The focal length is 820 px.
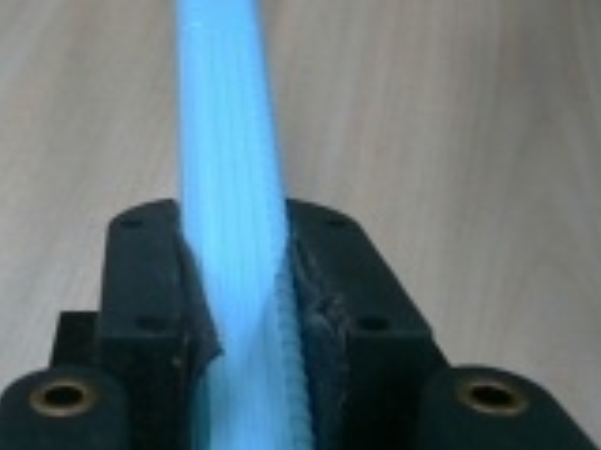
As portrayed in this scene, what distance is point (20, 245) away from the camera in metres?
0.16

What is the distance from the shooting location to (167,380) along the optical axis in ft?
0.24

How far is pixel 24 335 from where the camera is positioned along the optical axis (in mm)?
149

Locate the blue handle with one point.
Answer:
(231, 80)

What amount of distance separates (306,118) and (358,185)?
0.02m

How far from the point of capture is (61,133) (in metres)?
0.18

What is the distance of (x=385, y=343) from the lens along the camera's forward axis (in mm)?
73

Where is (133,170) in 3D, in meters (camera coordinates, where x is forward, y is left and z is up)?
(0.181, 0.038, 0.012)

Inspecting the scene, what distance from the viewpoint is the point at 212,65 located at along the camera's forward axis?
100 mm

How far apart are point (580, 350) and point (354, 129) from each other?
70mm

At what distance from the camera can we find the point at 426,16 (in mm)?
238

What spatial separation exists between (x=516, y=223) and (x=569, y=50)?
0.07m

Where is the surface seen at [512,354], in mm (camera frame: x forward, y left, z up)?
(168, -40, -25)

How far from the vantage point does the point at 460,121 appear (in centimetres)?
21.1

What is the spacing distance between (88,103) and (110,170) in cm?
2.3
